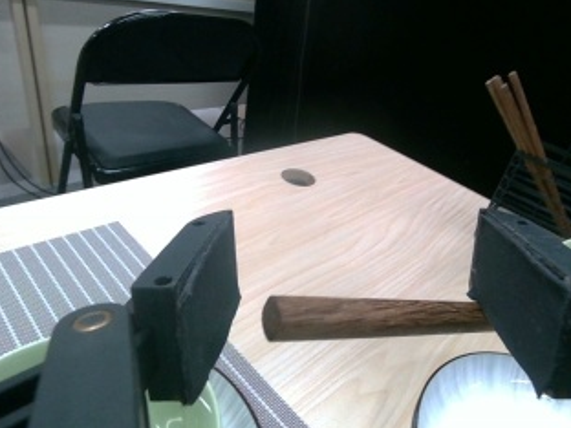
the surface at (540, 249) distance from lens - 7.3 cm.
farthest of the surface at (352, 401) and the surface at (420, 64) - The surface at (420, 64).
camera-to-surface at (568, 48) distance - 89.6 cm.
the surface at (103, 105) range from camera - 120.2 cm.
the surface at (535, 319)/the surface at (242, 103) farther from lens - The surface at (242, 103).
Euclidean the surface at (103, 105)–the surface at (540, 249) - 131.0 cm.
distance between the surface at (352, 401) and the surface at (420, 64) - 117.0 cm.
